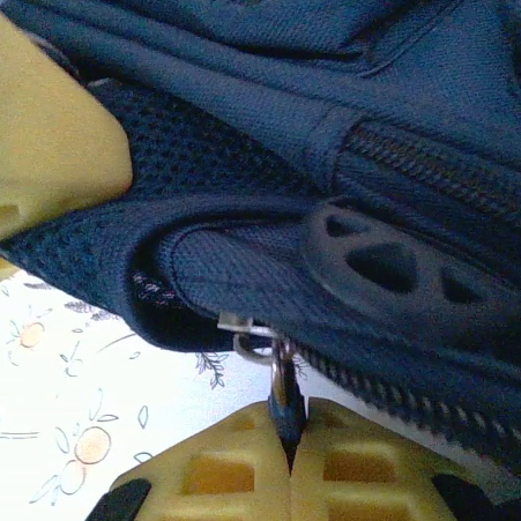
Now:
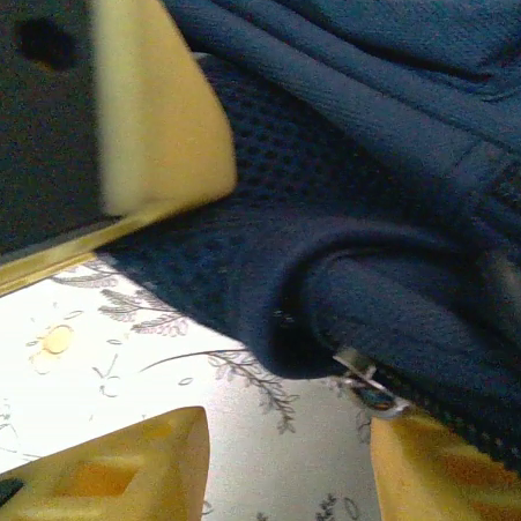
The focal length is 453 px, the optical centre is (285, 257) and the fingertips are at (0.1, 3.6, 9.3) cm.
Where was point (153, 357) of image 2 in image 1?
[108, 339]
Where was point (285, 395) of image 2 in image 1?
[217, 356]
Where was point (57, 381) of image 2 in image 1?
[29, 369]
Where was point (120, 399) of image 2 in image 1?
[82, 377]
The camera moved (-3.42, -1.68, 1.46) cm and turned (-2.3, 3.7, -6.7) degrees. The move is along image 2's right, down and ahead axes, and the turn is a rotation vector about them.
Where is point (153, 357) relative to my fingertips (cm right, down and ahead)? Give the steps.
In image 1: (108, 339)
Lens distortion: small
Corrected for the turn = (108, 339) rotated by (2.3, -3.7, 6.7) degrees = (67, 299)
Disparity in x = 67 - 153 = -86 px
Pixels from centre = 67 - 285 = -218 px
Depth = (focal length * move right - pixels from centre * move ahead) / disparity = (453 * (-3.42) - (-218) * 1.46) / (-86) = (-1549.26 - (-318.28)) / (-86) = -1230.98 / (-86) = 14.3 cm
Right of the camera = (x - centre x) * depth / focal length = (153 - 285) * 14.3 / 453 = -4.2 cm
Down from the camera = (y - centre y) * depth / focal length = (357 - 257) * 14.3 / 453 = 3.2 cm
From the fingertips = (right, down, depth) - fingertips = (-4.2, 3.2, 14.3) - (0.1, 3.6, 9.3) = (-4.3, -0.4, 5.0) cm
Between the fingers? no
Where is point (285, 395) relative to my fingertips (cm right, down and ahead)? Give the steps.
In image 1: (217, 356)
Lens distortion: small
Corrected for the turn = (217, 356) rotated by (2.3, -3.7, 6.7) degrees = (177, 328)
Disparity in x = 177 - 285 = -108 px
Pixels from centre = 177 - 285 = -108 px
Depth = (focal length * move right - pixels from centre * move ahead) / disparity = (453 * (-3.42) - (-108) * 1.46) / (-108) = (-1549.26 - (-157.68)) / (-108) = -1391.58 / (-108) = 12.9 cm
Right of the camera = (x - centre x) * depth / focal length = (285 - 285) * 12.9 / 453 = 0.0 cm
Down from the camera = (y - centre y) * depth / focal length = (395 - 257) * 12.9 / 453 = 3.9 cm
From the fingertips = (right, down, depth) - fingertips = (0.0, 3.9, 12.9) - (0.1, 3.6, 9.3) = (-0.1, 0.3, 3.6) cm
Between the fingers? no
